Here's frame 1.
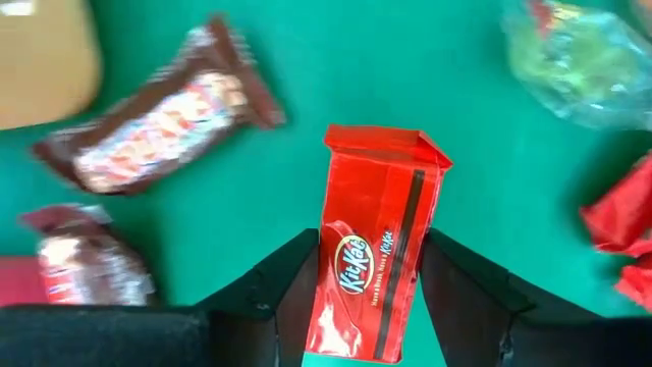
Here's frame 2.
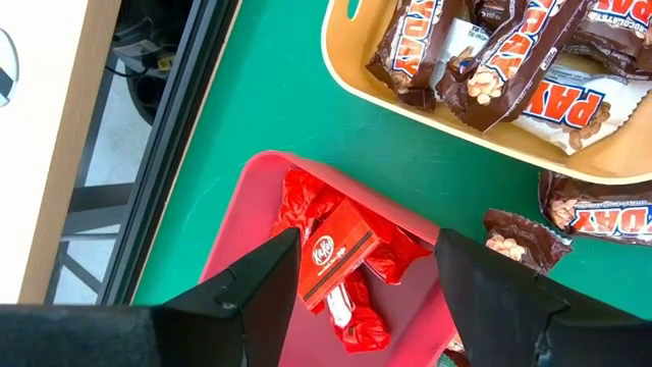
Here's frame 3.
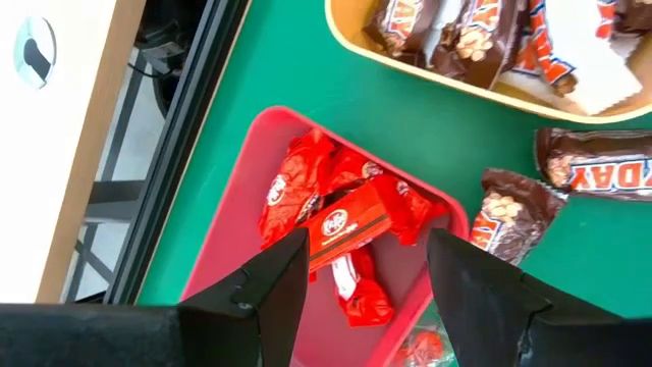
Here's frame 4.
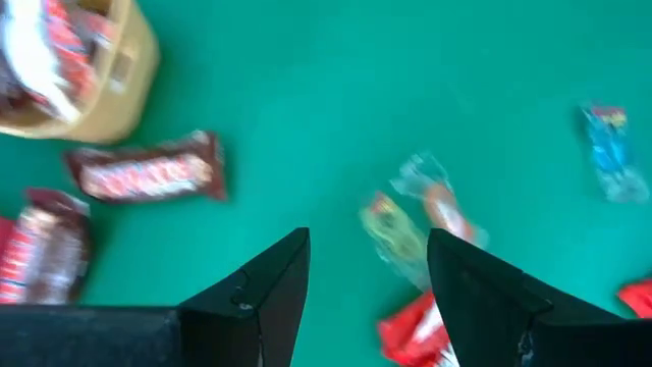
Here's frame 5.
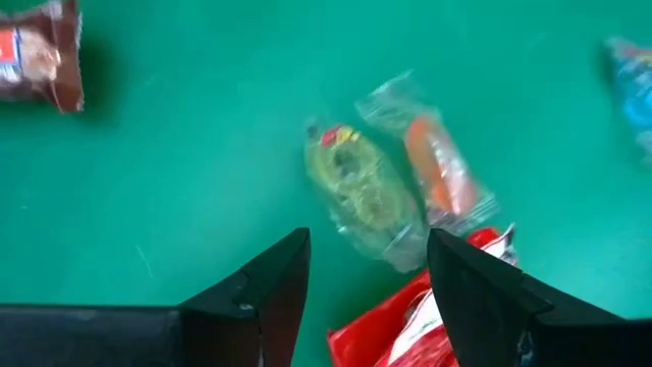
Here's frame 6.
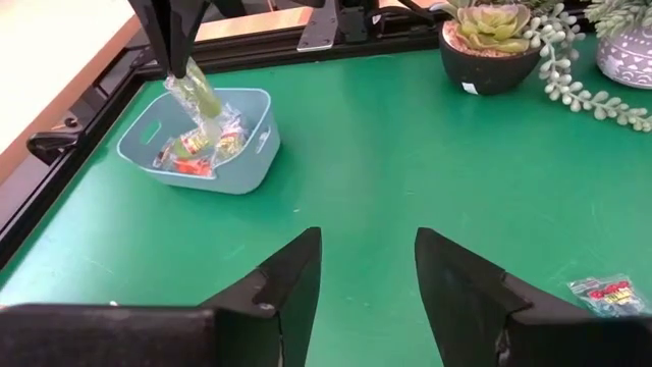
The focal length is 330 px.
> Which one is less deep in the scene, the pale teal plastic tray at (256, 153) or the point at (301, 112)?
the pale teal plastic tray at (256, 153)
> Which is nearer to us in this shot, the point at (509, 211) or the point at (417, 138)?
the point at (509, 211)
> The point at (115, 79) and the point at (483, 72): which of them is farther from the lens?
the point at (115, 79)
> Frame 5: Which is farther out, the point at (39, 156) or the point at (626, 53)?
the point at (626, 53)
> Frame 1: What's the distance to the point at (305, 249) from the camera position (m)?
approx. 0.087 meters
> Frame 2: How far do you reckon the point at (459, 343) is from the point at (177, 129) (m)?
approx. 0.247 meters
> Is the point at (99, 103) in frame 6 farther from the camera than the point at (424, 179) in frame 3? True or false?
true
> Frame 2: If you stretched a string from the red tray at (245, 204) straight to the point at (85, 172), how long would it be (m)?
approx. 1.563 meters
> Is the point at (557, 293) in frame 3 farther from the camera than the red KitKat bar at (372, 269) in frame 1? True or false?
false
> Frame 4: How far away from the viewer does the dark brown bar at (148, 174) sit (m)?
approx. 0.200 meters
